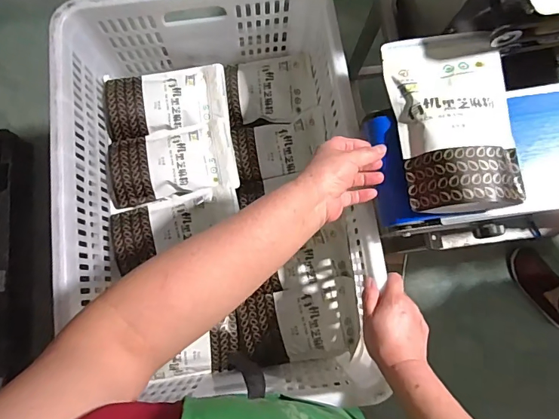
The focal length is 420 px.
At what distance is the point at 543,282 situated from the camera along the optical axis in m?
1.237

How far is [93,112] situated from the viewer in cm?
68.8

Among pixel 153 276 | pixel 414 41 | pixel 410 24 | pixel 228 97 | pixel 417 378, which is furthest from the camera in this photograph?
pixel 228 97

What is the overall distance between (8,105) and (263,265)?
131.8 centimetres

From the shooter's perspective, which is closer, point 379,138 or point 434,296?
point 379,138

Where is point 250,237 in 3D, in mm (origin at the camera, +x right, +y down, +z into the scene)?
(-27, 26, 389)

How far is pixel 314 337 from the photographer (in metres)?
0.691

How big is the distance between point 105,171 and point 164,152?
104 millimetres

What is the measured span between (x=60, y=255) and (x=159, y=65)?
1.367 feet

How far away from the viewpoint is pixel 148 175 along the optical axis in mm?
706

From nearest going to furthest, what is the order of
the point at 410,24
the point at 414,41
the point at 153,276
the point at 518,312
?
the point at 153,276 < the point at 414,41 < the point at 410,24 < the point at 518,312

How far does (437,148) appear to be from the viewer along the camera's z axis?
476mm

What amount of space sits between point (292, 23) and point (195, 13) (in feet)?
0.549

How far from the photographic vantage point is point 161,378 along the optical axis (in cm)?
70.0

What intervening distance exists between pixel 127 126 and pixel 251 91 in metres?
0.232

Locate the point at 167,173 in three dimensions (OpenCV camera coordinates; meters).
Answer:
(-0.193, -0.062, 0.712)

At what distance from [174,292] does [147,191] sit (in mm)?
398

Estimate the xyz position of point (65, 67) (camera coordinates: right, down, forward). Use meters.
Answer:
(-0.316, -0.210, 0.597)

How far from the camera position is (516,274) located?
1.270 meters

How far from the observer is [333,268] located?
69.1cm

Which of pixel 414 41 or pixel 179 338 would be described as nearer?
pixel 179 338

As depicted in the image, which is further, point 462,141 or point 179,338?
point 462,141

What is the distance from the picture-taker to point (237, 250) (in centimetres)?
38.3
